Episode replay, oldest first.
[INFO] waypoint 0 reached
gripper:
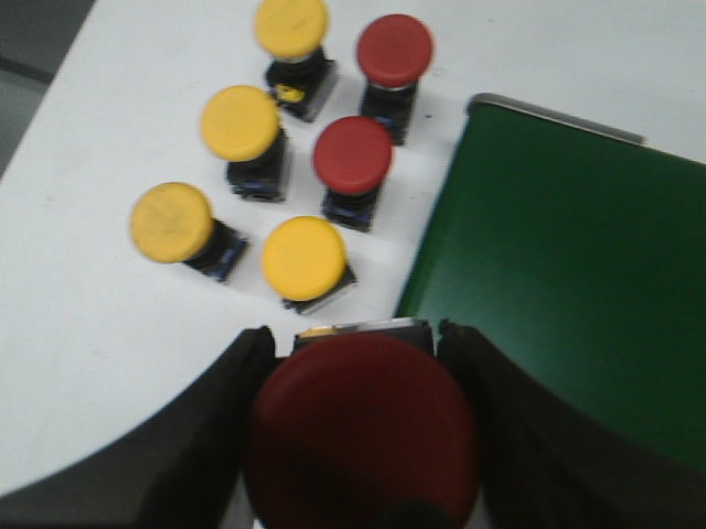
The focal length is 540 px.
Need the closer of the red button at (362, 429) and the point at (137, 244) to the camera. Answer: red button at (362, 429)
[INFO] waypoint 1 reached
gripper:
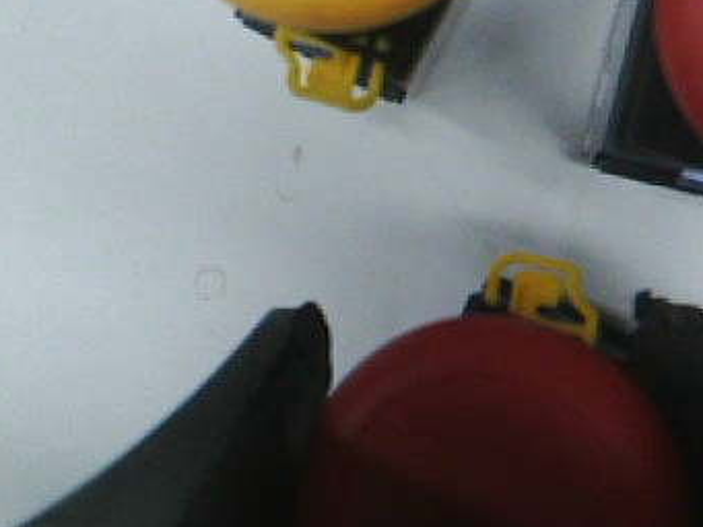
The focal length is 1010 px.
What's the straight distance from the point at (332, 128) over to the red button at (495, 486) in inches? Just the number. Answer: 3.6
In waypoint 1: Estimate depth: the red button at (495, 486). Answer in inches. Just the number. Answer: 3.7
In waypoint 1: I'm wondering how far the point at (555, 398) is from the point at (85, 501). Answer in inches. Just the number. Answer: 1.6
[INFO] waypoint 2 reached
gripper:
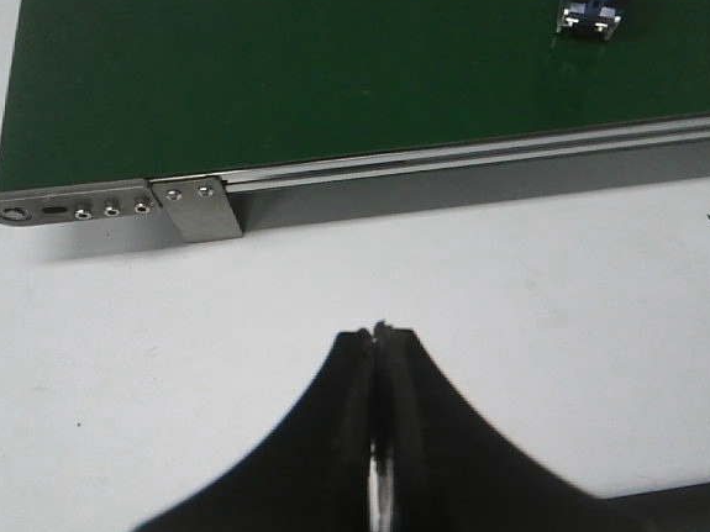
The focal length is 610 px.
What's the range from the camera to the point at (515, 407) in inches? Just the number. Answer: 13.0
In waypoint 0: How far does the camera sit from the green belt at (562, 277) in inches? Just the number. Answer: 9.5
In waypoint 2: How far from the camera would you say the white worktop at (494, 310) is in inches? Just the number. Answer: 13.8
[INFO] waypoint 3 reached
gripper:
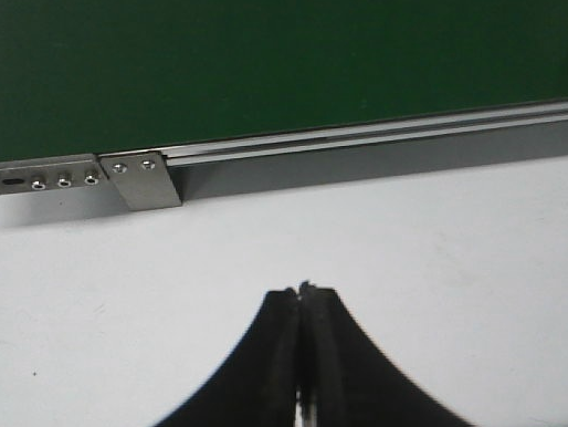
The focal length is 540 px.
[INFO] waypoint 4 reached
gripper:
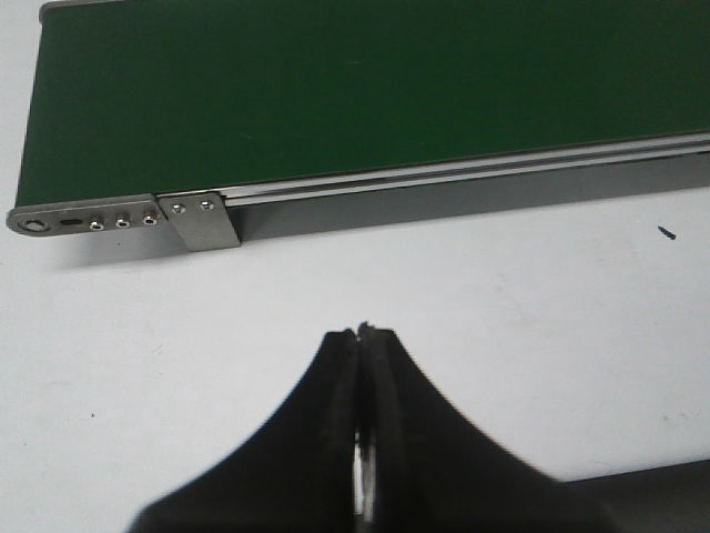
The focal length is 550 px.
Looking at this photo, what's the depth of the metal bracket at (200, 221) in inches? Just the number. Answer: 12.9
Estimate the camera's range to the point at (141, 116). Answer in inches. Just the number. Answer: 12.9
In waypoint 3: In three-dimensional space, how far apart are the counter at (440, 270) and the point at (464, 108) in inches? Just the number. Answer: 4.1
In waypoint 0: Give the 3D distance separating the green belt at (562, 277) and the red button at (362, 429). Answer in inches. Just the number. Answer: 7.2
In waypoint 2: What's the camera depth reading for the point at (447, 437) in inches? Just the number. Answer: 2.9
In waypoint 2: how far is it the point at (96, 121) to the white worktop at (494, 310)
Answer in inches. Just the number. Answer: 9.4
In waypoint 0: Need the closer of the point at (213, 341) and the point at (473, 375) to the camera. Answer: point at (473, 375)
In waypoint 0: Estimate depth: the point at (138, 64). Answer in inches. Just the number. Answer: 14.0
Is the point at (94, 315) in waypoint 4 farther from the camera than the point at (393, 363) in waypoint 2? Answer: Yes.
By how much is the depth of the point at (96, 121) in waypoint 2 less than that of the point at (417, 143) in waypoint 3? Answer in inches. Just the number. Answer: 2.8
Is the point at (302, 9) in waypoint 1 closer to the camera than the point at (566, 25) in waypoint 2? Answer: Yes.
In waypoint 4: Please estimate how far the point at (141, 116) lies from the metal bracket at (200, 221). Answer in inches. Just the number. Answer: 2.8
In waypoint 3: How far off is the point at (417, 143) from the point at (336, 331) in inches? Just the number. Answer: 12.6
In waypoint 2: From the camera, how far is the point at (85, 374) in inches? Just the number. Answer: 13.4
